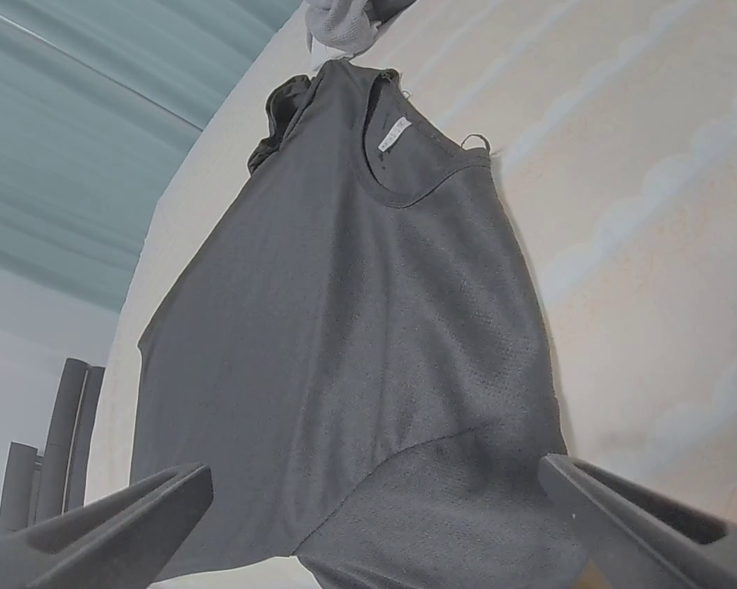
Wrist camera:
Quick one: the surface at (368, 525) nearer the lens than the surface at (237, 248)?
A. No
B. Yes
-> B
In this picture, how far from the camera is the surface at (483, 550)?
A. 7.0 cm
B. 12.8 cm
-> B
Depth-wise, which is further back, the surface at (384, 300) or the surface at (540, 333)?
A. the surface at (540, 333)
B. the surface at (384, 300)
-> B
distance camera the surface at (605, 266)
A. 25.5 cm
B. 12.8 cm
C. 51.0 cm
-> B
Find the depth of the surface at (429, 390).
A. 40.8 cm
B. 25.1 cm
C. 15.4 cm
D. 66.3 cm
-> C
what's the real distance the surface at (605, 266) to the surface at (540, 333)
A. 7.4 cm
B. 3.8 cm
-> B
